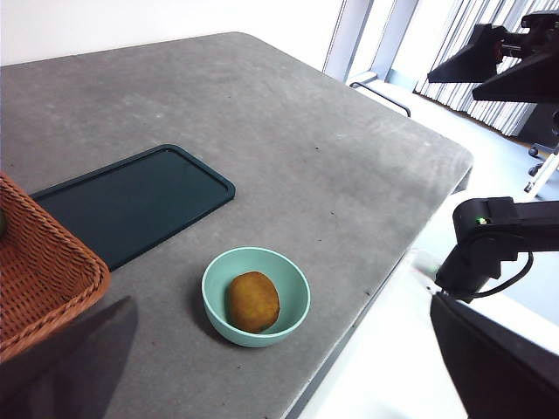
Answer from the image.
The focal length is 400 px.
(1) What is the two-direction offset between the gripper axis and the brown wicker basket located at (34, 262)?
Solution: 270 millimeters to the left / 130 millimeters down
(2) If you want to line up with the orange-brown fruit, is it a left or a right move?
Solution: Left
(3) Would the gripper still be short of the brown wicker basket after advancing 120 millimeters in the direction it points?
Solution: Yes
